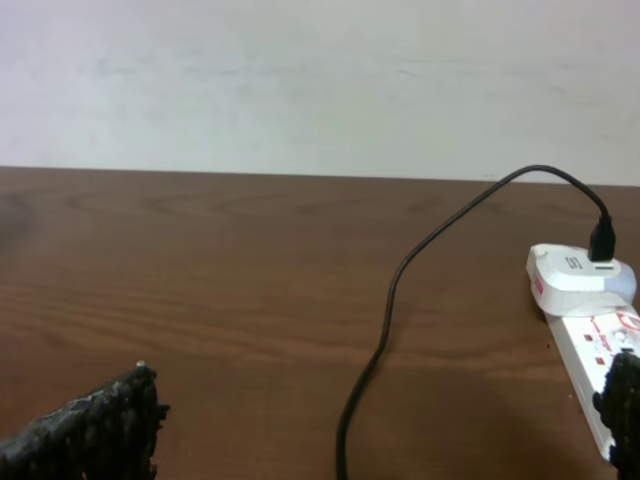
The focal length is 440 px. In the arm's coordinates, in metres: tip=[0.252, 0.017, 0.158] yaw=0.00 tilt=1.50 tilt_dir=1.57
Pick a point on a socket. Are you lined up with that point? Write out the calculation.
Socket: pixel (606, 334)
Going straight down, the gripper lands: below the image
Gap right in the image ≈ 0.163 m
Gap up in the image ≈ 0.176 m
Image right, in the arm's axes = (cos(yaw), sin(yaw)) = (cos(0.00), sin(0.00)) = (1.000, 0.000)
Image up, in the arm's axes = (-sin(yaw), cos(yaw)) = (0.000, 1.000)
Move = gap right * image right + gap up * image up = 0.163 * (1.000, 0.000) + 0.176 * (0.000, 1.000) = (0.163, 0.176) m
Goal = tip + move = (0.252, 0.017) + (0.163, 0.176) = (0.415, 0.193) m
Distance to move = sqrt(0.163^2 + 0.176^2) = 0.240 m
Lined up (within 0.02 m)? 0.240 >= 0.02, so no
